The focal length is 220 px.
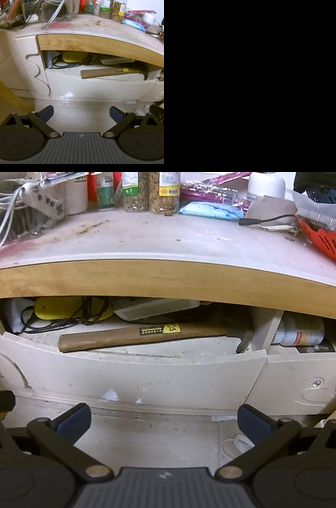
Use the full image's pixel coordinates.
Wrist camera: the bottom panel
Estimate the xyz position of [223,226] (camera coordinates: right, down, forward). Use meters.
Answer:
(0.091, -0.185, 0.329)

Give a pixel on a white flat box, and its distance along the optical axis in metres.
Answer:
[155, 307], 0.370 metres

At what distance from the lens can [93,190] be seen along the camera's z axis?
0.428 meters

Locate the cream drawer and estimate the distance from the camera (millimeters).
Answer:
(134, 371), 349 millimeters

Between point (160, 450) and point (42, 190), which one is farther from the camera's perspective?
point (160, 450)

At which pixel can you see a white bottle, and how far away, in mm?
(302,331), 336 mm

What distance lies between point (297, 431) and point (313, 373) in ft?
0.983

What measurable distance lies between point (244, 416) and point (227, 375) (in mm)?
221

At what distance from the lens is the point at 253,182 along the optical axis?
375 millimetres

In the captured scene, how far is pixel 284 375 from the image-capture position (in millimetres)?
317

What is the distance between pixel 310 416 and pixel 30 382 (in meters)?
0.642

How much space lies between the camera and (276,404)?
37.4 centimetres

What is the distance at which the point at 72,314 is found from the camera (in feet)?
1.219

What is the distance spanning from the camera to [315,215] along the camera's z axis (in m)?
0.221

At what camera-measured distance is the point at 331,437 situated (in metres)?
0.066

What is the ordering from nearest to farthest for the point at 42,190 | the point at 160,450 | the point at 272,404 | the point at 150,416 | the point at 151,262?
1. the point at 151,262
2. the point at 42,190
3. the point at 272,404
4. the point at 160,450
5. the point at 150,416

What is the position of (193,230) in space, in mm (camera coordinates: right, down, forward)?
(36, -155, 294)

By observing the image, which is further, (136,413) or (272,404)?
(136,413)

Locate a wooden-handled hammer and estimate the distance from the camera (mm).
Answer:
(140,336), 349 mm

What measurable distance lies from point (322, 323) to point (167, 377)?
0.960 ft

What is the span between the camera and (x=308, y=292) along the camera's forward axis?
232mm
